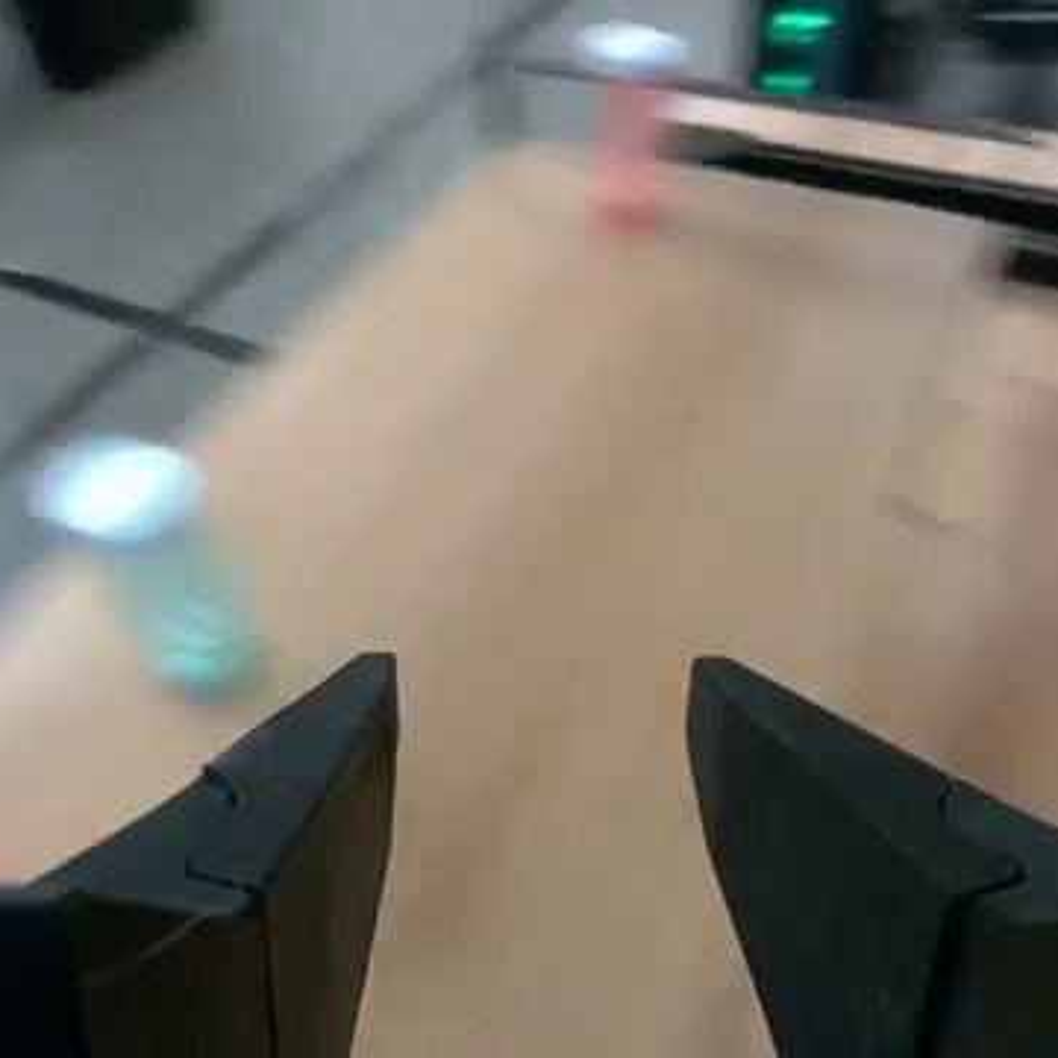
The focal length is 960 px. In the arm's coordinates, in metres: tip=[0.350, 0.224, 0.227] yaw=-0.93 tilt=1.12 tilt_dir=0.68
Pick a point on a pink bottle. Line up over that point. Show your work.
Pink bottle: pixel (633, 54)
Where the gripper would land: (579, 994)
Offset right in the image ≈ 0.040 m
Offset up in the image ≈ 0.268 m
Image right, in the arm's axes = (cos(yaw), sin(yaw)) = (cos(-0.93), sin(-0.93)) = (0.598, -0.802)
Image up, in the arm's axes = (-sin(yaw), cos(yaw)) = (0.802, 0.598)
Move = offset right · image right + offset up · image up = 0.040 · (0.598, -0.802) + 0.268 · (0.802, 0.598) = (0.239, 0.128) m
Goal = tip + move = (0.350, 0.224) + (0.239, 0.128) = (0.589, 0.352) m
Length of the move = √(0.239² + 0.128²) = 0.271 m
Lined up before moving (within 0.02 m)? 0.271 ≥ 0.02, so no
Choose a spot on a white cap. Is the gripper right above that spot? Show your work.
White cap: pixel (119, 495)
Where the gripper would land: (579, 994)
Offset right in the image ≈ -0.086 m
Offset up in the image ≈ 0.078 m
Image right, in the arm's axes = (cos(yaw), sin(yaw)) = (cos(-0.93), sin(-0.93)) = (0.598, -0.802)
Image up, in the arm's axes = (-sin(yaw), cos(yaw)) = (0.802, 0.598)
Move = offset right · image right + offset up · image up = -0.086 · (0.598, -0.802) + 0.078 · (0.802, 0.598) = (0.011, 0.116) m
Goal = tip + move = (0.350, 0.224) + (0.011, 0.116) = (0.361, 0.340) m
Length of the move = √(0.011² + 0.116²) = 0.117 m
Lined up (within 0.02 m)? 0.117 ≥ 0.02, so no
